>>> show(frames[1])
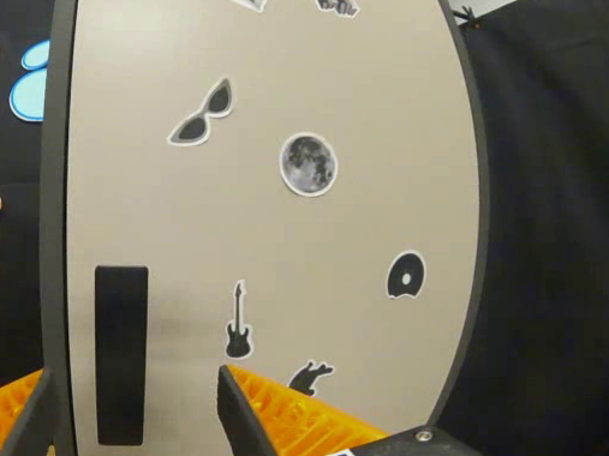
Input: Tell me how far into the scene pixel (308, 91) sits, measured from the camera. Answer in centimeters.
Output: ~26.3 cm.
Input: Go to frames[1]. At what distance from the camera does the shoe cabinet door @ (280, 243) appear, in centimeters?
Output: ~25.7 cm.
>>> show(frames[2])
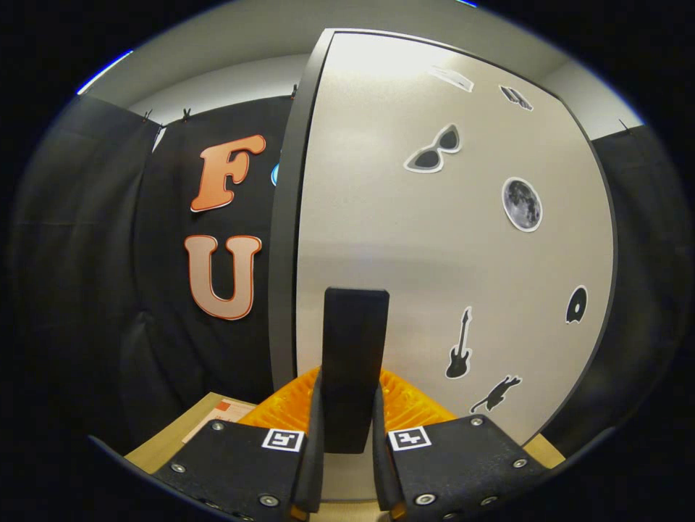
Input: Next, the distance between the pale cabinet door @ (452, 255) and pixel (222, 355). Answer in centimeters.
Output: ~79.0 cm.
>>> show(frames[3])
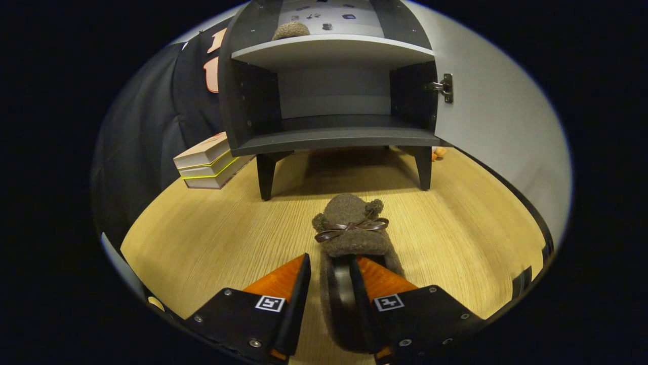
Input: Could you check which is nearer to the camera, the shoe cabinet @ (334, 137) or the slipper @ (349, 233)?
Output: The slipper.
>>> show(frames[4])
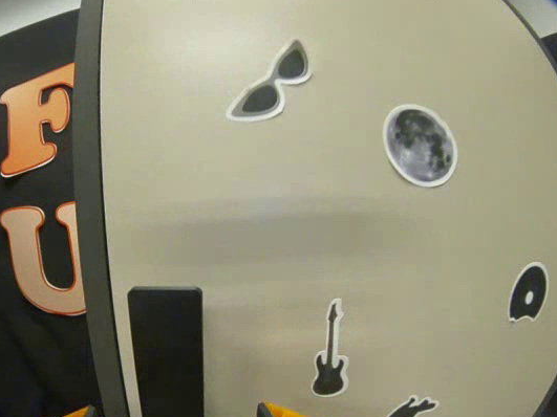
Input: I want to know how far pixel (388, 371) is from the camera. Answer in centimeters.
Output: ~16.7 cm.
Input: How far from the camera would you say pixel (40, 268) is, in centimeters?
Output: ~62.5 cm.
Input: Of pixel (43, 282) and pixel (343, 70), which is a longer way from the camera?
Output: Pixel (43, 282).
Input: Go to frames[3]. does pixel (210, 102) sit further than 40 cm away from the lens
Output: Yes.
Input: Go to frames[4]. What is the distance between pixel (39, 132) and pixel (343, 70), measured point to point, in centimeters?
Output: ~74.9 cm.
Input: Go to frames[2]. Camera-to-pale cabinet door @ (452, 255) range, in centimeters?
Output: ~14.0 cm.
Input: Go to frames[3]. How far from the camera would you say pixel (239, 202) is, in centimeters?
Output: ~30.4 cm.
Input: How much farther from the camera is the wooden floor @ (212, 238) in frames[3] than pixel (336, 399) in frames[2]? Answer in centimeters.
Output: 12.1 cm.
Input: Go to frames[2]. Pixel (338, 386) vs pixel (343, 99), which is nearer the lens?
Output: Pixel (338, 386).
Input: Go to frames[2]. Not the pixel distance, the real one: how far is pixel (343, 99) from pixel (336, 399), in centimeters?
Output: ~22.8 cm.
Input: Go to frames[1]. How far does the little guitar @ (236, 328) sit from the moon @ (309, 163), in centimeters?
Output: ~13.3 cm.
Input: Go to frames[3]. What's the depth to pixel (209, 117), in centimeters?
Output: ~60.5 cm.
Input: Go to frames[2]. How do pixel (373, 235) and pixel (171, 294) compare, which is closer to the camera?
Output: Pixel (373, 235).
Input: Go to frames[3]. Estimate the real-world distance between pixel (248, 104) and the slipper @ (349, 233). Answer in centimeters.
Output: ~28.7 cm.
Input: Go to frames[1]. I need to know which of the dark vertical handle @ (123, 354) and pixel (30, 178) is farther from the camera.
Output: Pixel (30, 178).
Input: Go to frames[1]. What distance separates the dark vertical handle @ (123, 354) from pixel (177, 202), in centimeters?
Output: ~11.9 cm.
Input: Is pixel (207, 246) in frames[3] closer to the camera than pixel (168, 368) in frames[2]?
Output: Yes.
